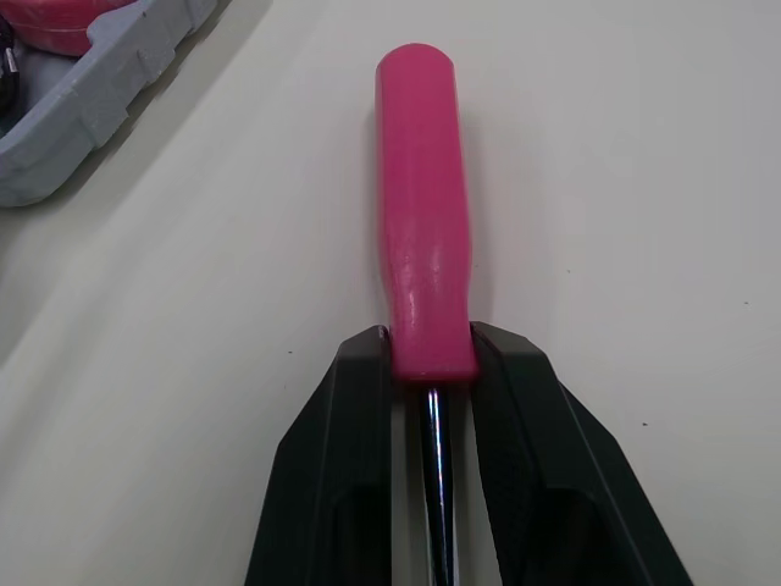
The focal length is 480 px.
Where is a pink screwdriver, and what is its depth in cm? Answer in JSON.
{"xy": [421, 208], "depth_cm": 9.6}
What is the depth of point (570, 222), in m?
0.110
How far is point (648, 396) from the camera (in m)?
0.092
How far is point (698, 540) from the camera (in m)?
0.081
